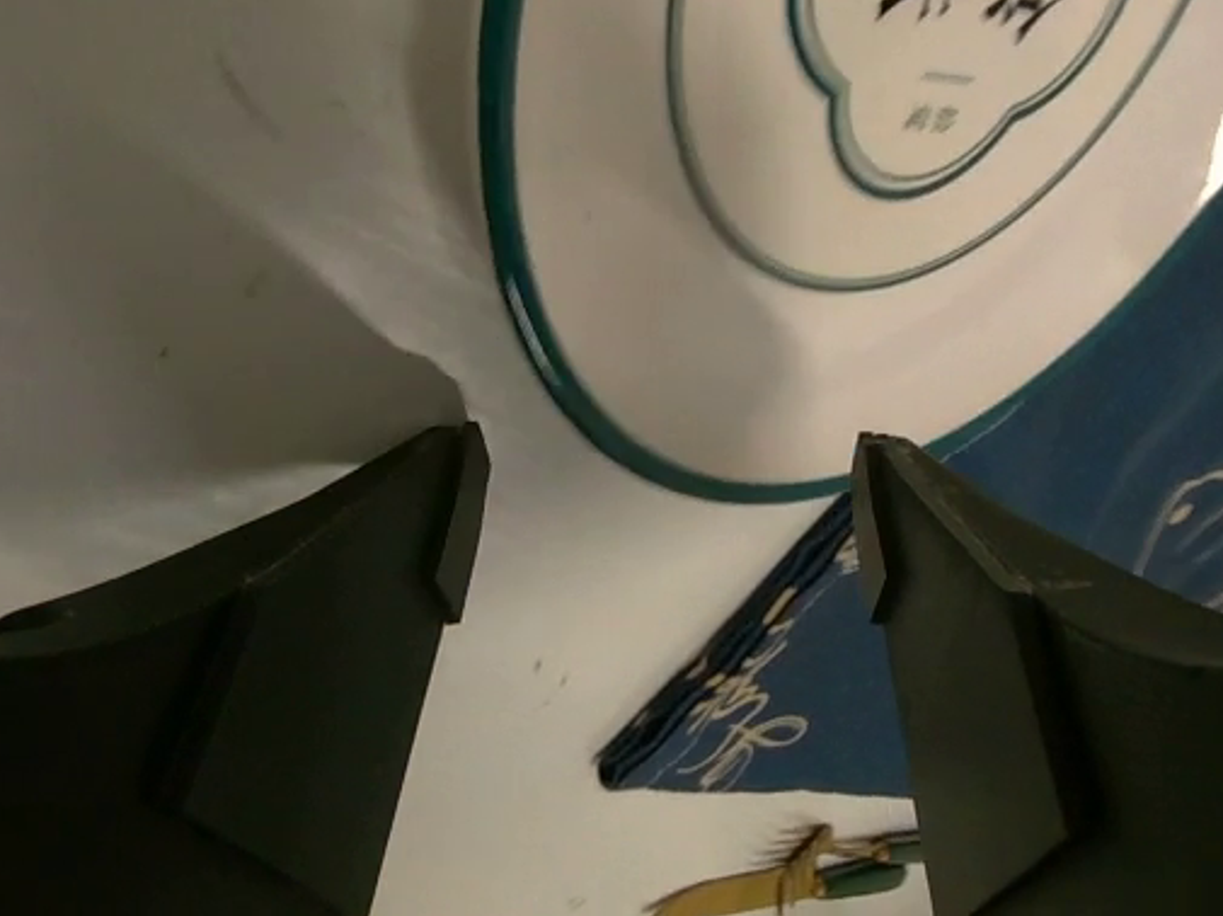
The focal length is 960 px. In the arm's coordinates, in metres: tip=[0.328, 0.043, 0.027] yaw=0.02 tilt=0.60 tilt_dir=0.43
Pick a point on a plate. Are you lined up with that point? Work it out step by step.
Plate: at (882, 52)
Going straight down, the gripper lands at: (617, 403)
Gap right in the image ≈ 0.049 m
Gap up in the image ≈ 0.050 m
Image right, in the arm's axes = (cos(yaw), sin(yaw)) = (cos(0.02), sin(0.02)) = (1.000, 0.020)
Image up, in the arm's axes = (-sin(yaw), cos(yaw)) = (-0.020, 1.000)
Move = gap right × image right + gap up × image up = 0.049 × (1.000, 0.020) + 0.050 × (-0.020, 1.000) = (0.048, 0.051) m
Goal = tip + move = (0.328, 0.043) + (0.048, 0.051) = (0.376, 0.094) m
Distance to move = √(0.048² + 0.051²) = 0.070 m
Lined up (within 0.02 m)? 0.070 ≥ 0.02, so no
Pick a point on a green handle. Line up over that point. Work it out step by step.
Green handle: at (851, 880)
Going straight down, the gripper lands at: (617, 403)
Gap right in the image ≈ 0.106 m
Gap up in the image ≈ -0.342 m
Image right, in the arm's axes = (cos(yaw), sin(yaw)) = (cos(0.02), sin(0.02)) = (1.000, 0.020)
Image up, in the arm's axes = (-sin(yaw), cos(yaw)) = (-0.020, 1.000)
Move = gap right × image right + gap up × image up = 0.106 × (1.000, 0.020) + (-0.342) × (-0.020, 1.000) = (0.113, -0.340) m
Goal = tip + move = (0.328, 0.043) + (0.113, -0.340) = (0.441, -0.297) m
Distance to move = √(0.113² + (-0.340)²) = 0.358 m
Lined up before the move (within 0.02 m)? 0.358 ≥ 0.02, so no
